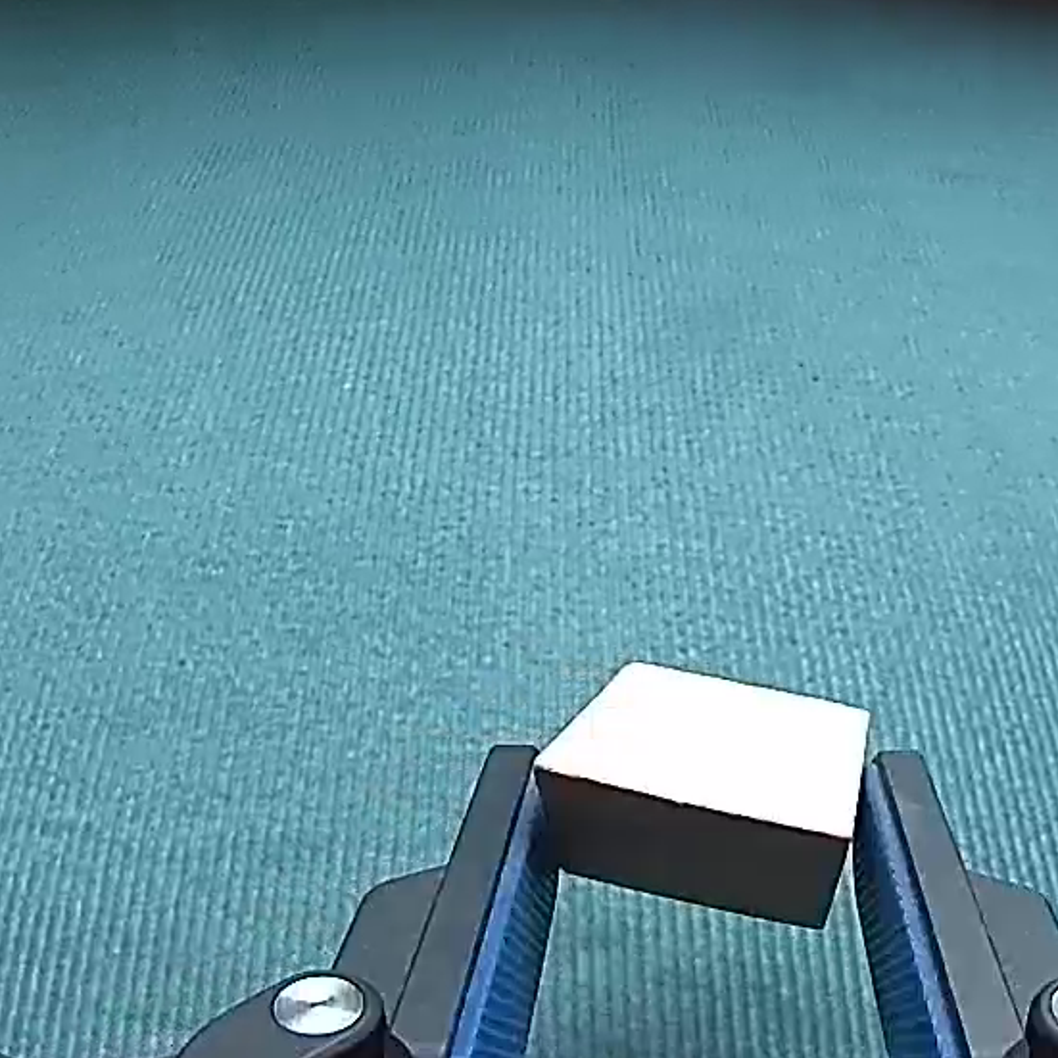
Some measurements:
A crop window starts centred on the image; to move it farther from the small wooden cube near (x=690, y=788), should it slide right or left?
left
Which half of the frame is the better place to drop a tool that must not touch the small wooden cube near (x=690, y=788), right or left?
left
